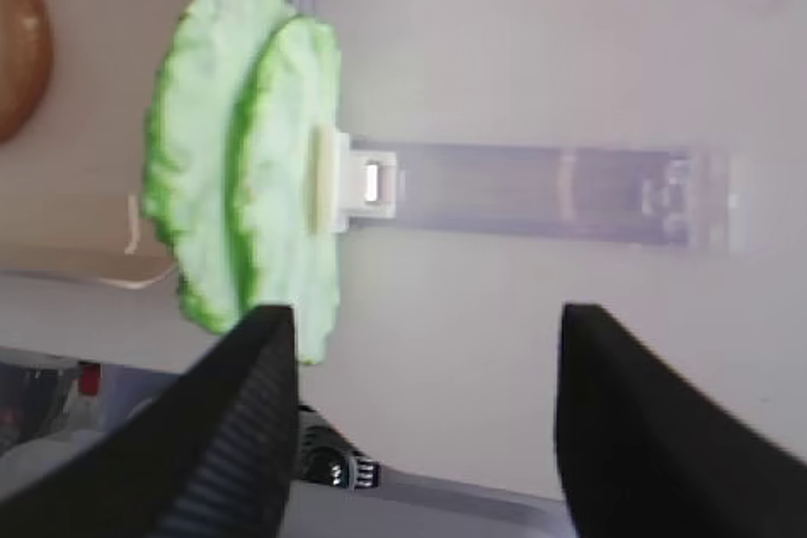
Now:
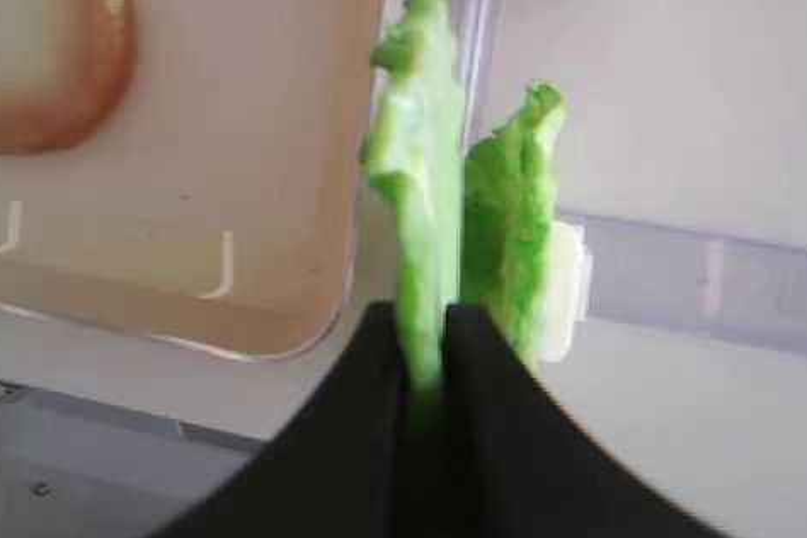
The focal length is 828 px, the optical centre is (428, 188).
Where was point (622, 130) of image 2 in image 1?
[420, 71]
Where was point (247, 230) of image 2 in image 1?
[140, 192]
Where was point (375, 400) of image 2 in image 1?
on the gripper
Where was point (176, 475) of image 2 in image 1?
hidden
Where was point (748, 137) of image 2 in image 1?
[517, 62]
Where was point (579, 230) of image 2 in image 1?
[390, 155]
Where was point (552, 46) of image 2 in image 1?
[360, 12]
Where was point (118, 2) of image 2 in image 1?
[33, 21]
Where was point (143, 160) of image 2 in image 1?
[61, 145]
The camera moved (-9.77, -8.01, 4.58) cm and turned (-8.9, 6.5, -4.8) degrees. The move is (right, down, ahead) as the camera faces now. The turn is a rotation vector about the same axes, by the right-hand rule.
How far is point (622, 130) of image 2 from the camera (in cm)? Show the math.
Same point in image 1: (420, 71)
Lens distortion: small
Corrected for the turn = (420, 71) rotated by (8.9, -6.5, 4.8) degrees = (339, -70)
Shift in x = 339 - 622 = -283 px
Pixels from centre = 339 - 428 = -89 px
Depth = (focal length * move right - pixels from centre * move ahead) / shift = (828 * (-9.77) - (-89) * 4.58) / (-283) = (-8089.56 - (-407.62)) / (-283) = -7681.94 / (-283) = 27.1 cm
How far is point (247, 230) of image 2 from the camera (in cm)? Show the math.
Same point in image 1: (140, 192)
Lens distortion: small
Corrected for the turn = (140, 192) rotated by (8.9, -6.5, 4.8) degrees = (31, 30)
Shift in x = 31 - 247 = -216 px
Pixels from centre = 31 - 428 = -397 px
Depth = (focal length * move right - pixels from centre * move ahead) / shift = (828 * (-9.77) - (-397) * 4.58) / (-216) = (-8089.56 - (-1818.26)) / (-216) = -6271.3 / (-216) = 29.0 cm
